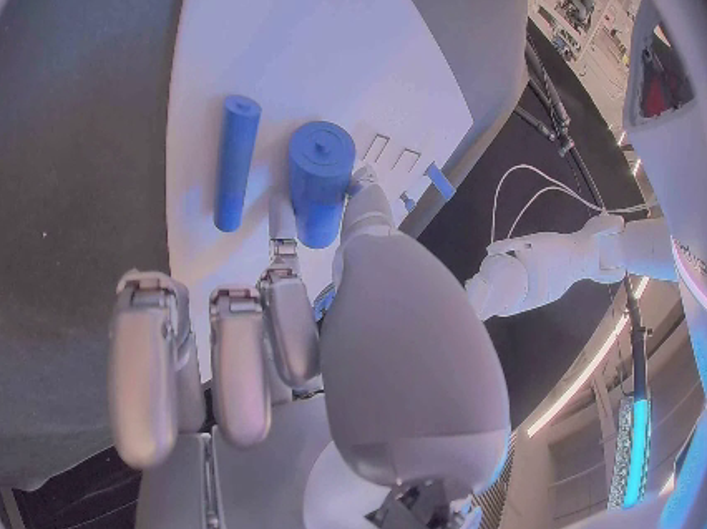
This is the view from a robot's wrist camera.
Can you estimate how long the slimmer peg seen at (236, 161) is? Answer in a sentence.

The longest measurement of the slimmer peg seen at (236, 161) is around 0.049 metres.

